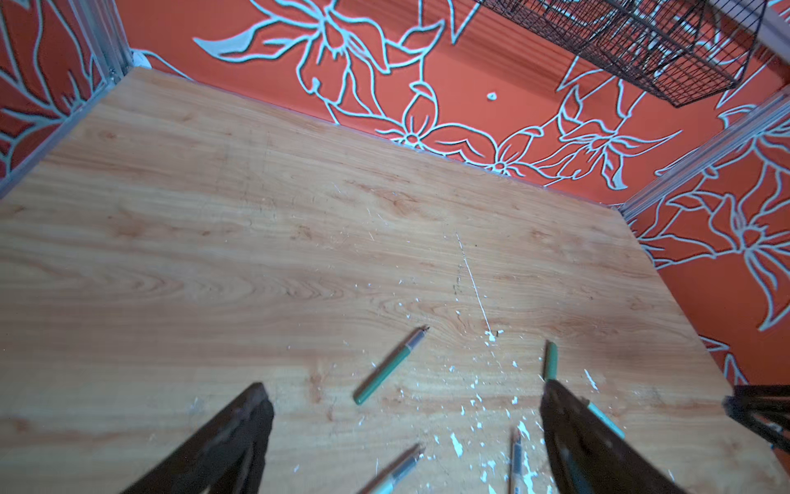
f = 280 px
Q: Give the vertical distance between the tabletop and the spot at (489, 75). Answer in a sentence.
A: It's 16.1 cm up.
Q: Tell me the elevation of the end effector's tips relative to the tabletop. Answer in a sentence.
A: I'd estimate 22.9 cm.
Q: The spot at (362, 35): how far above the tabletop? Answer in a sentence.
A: It's 14.3 cm up.
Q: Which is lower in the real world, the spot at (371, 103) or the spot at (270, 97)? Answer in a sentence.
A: The spot at (270, 97) is lower.
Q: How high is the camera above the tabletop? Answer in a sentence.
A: It's 32.8 cm up.
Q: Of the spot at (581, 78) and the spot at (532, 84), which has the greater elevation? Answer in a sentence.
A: It's the spot at (581, 78).
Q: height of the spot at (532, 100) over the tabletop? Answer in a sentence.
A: It's 15.1 cm up.
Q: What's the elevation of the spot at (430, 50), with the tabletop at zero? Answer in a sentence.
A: It's 16.0 cm up.
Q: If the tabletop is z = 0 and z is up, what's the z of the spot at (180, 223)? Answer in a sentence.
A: Its height is 0.0 cm.
